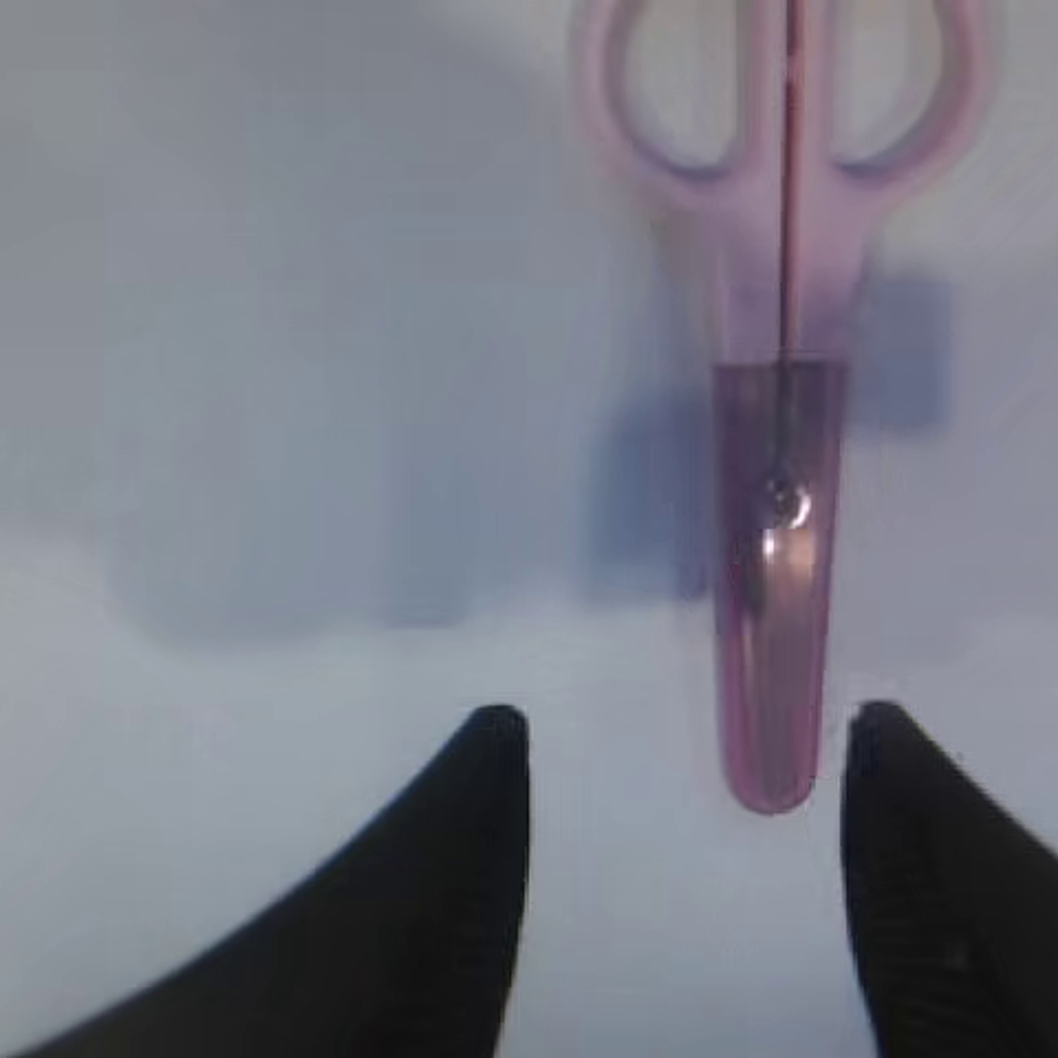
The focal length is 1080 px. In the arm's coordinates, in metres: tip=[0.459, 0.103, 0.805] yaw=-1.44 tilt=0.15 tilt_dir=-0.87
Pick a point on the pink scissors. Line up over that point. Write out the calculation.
Pink scissors: pixel (783, 214)
Spot straight below the gripper: (649, 628)
Offset right in the image ~ 0.017 m
Offset up in the image ~ 0.059 m
Image right, in the arm's axes = (cos(yaw), sin(yaw)) = (cos(-1.44), sin(-1.44)) = (0.130, -0.991)
Image up, in the arm's axes = (-sin(yaw), cos(yaw)) = (0.991, 0.130)
Move = offset right * image right + offset up * image up = 0.017 * (0.130, -0.991) + 0.059 * (0.991, 0.130) = (0.061, -0.009) m
New position = tip + move = (0.459, 0.103) + (0.061, -0.009) = (0.520, 0.094) m
Length of the move = sqrt(0.061**2 + (-0.009)**2) = 0.062 m
Lined up already (within 0.02 m)? 0.062 >= 0.02, so no
